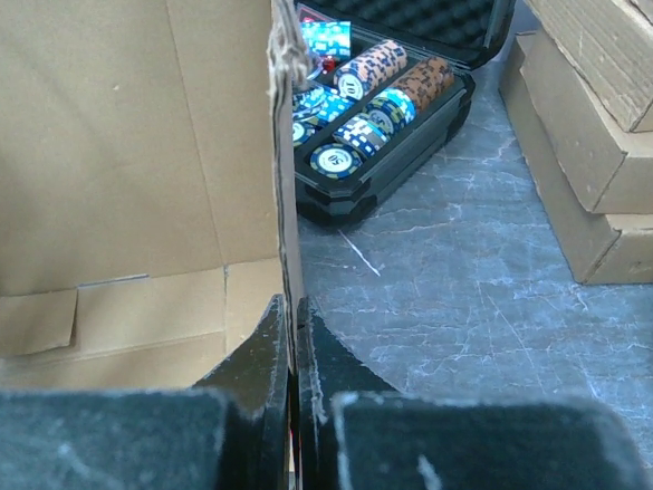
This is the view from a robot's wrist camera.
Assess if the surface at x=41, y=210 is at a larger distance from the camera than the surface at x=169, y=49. Yes.
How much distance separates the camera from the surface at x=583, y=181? 13.3 inches.
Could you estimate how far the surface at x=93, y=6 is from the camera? 9.6 inches.
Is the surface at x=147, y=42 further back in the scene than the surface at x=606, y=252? No.
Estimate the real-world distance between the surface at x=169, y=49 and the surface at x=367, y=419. 11.0 inches.
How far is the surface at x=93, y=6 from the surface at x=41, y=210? 5.9 inches.
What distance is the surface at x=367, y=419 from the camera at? 1.3 inches.
